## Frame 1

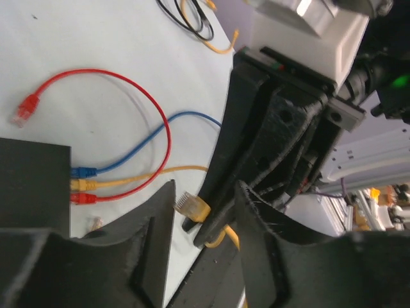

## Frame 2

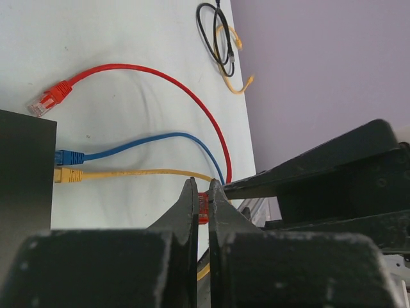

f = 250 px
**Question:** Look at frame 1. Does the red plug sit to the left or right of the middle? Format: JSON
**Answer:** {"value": "left"}

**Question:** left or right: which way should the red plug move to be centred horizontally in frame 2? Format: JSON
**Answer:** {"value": "right"}

